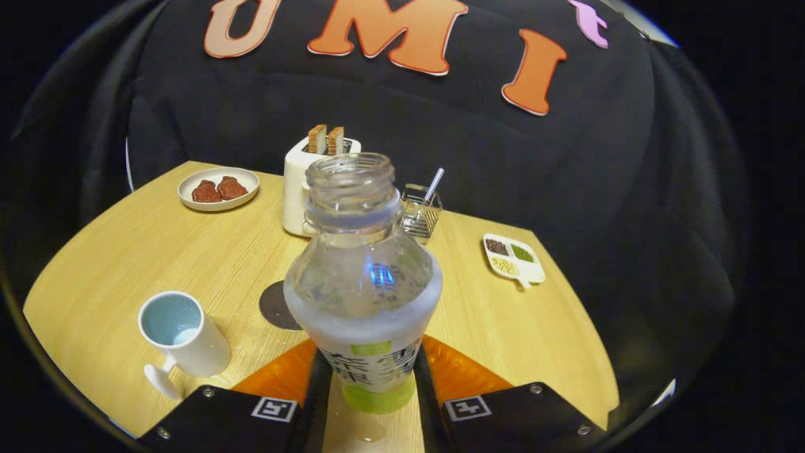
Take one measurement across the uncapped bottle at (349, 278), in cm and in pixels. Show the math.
Actual span ≈ 5.5 cm
Opposite edges: (290, 266), (439, 297)
Span in the image = √((439 − 290)² + (297 − 266)²) = 152 px
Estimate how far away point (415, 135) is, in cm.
56.9
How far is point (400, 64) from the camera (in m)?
0.467
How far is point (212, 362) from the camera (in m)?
0.191
